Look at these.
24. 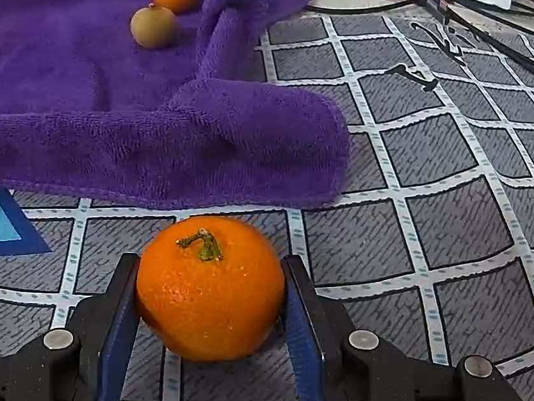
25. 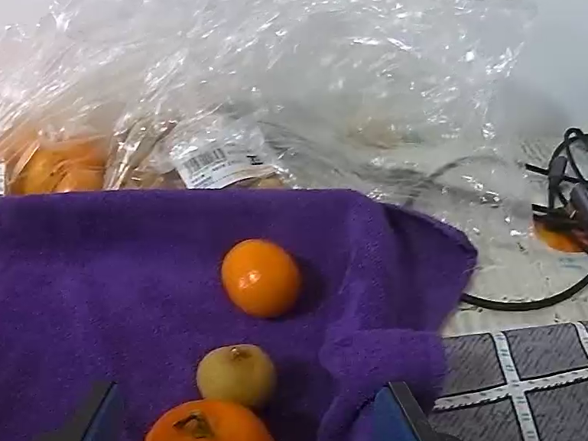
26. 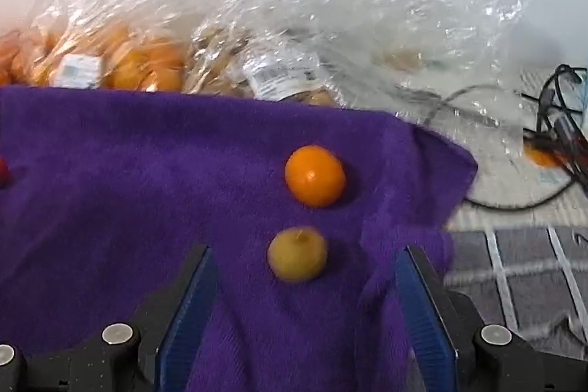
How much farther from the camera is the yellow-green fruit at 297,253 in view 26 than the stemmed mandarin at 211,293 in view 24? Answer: 9.5 centimeters.
